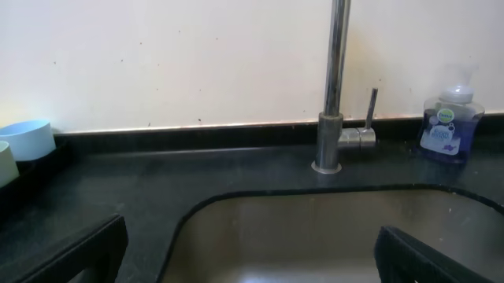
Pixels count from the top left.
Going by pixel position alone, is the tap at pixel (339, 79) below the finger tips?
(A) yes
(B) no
B
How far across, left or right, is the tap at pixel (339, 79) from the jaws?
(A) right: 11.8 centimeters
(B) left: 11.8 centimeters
A
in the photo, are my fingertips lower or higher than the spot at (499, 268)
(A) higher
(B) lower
A
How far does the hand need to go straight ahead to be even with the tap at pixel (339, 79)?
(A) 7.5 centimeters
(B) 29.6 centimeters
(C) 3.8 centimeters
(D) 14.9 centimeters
B
